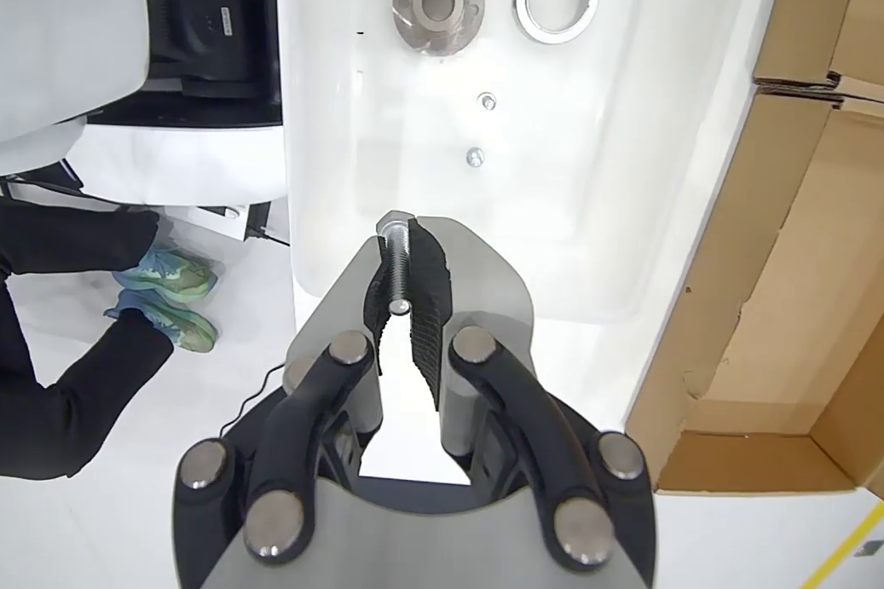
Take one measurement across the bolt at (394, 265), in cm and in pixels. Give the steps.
Actual size ≈ 3.4 cm
Opposite edges: (394, 211), (394, 314)
Size in the image = 314 - 211 = 103 px
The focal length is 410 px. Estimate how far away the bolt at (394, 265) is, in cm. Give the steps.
Distance from the camera = focal length × actual size / size in the image = 410 × 3.4 / 103 = 13.5 cm
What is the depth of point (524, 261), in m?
0.326
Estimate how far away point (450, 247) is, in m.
0.112
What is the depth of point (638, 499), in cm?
6.4
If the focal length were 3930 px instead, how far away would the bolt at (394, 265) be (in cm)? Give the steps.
Distance from the camera = focal length × actual size / size in the image = 3930 × 3.4 / 103 = 129.7 cm
